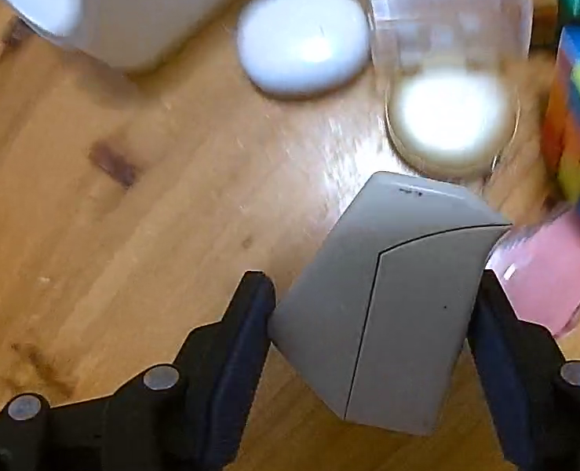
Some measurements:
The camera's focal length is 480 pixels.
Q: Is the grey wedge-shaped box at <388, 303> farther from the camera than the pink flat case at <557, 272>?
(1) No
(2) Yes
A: (1)
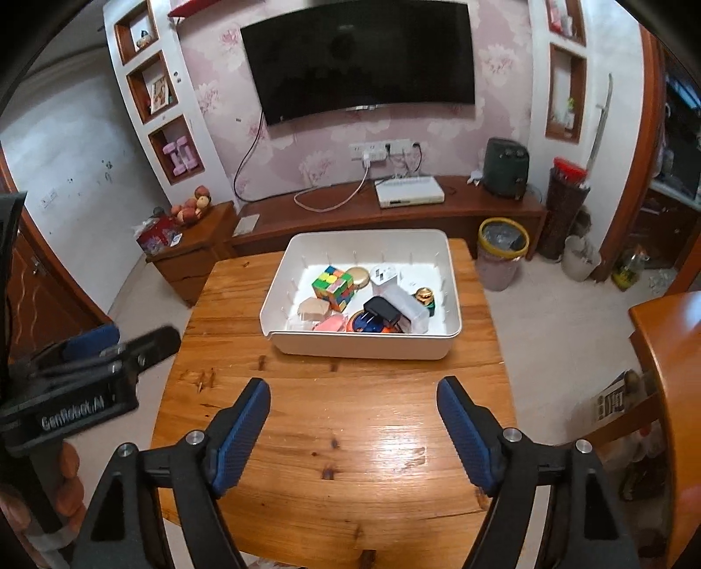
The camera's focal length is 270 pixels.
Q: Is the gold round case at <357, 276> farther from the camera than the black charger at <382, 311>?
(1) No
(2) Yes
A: (2)
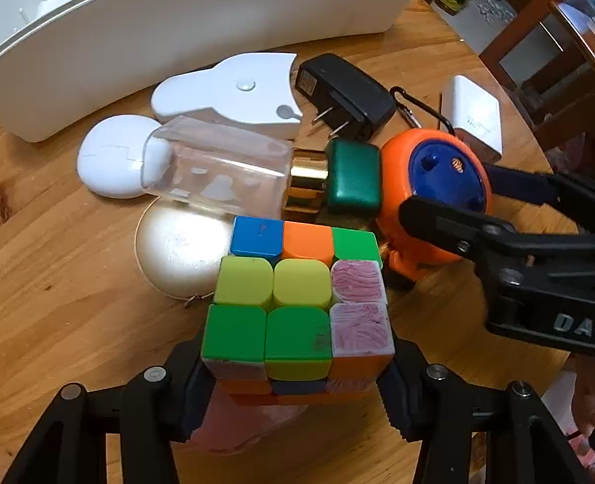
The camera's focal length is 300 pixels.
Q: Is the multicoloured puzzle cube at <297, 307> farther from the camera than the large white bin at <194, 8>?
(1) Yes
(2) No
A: (2)
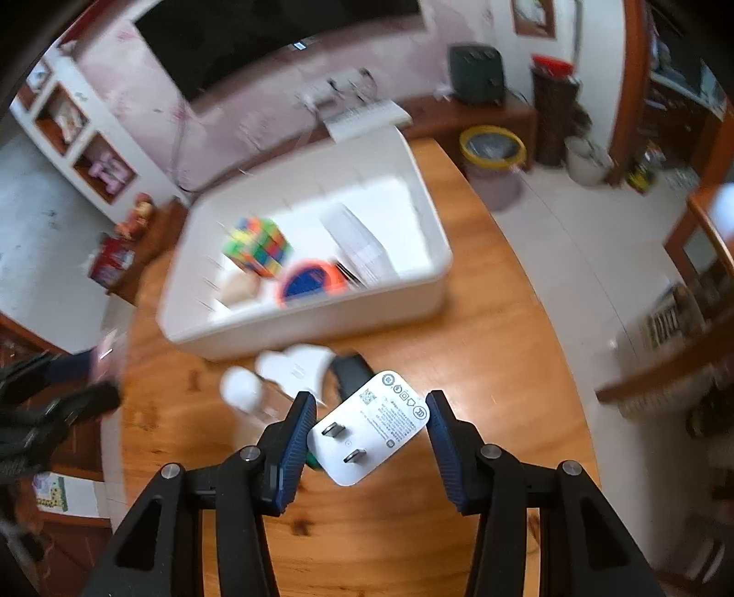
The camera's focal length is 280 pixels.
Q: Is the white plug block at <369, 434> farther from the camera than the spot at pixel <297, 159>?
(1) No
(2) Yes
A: (1)
